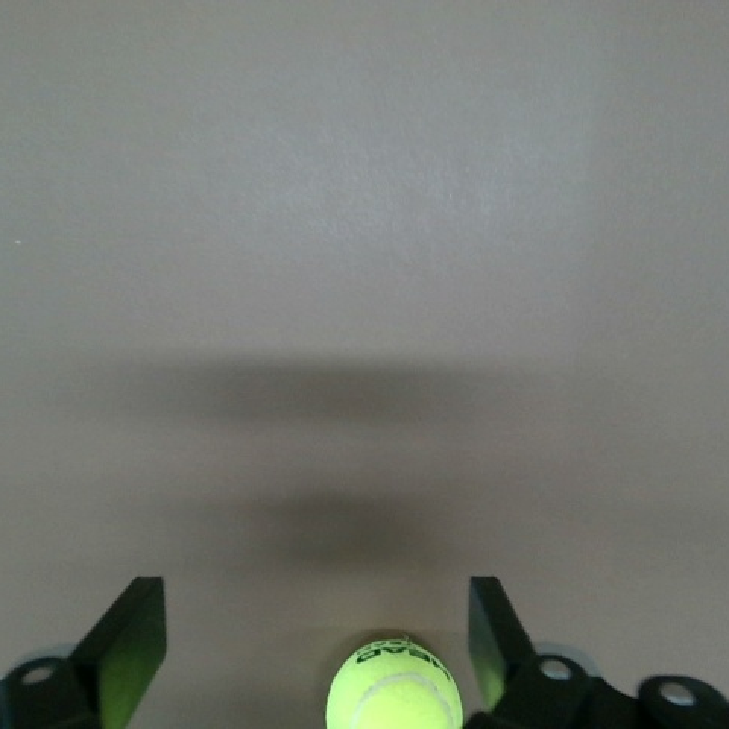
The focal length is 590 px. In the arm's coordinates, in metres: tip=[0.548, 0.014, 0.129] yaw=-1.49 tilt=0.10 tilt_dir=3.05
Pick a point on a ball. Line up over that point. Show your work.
Ball: pixel (394, 684)
Spot straight below the gripper: (337, 449)
Error right in the picture ≈ 0.025 m
Error up in the picture ≈ -0.102 m
Picture right, in the arm's axes = (cos(yaw), sin(yaw)) = (cos(-1.49), sin(-1.49)) = (0.081, -0.997)
Picture up, in the arm's axes = (-sin(yaw), cos(yaw)) = (0.997, 0.081)
Move = error right × picture right + error up × picture up = 0.025 × (0.081, -0.997) + (-0.102) × (0.997, 0.081) = (-0.100, -0.033) m
New position = tip + move = (0.548, 0.014) + (-0.100, -0.033) = (0.448, -0.019) m
Distance to move = √((-0.100)² + (-0.033)²) = 0.105 m
Lined up before moving (within 0.02 m)? 0.105 ≥ 0.02, so no
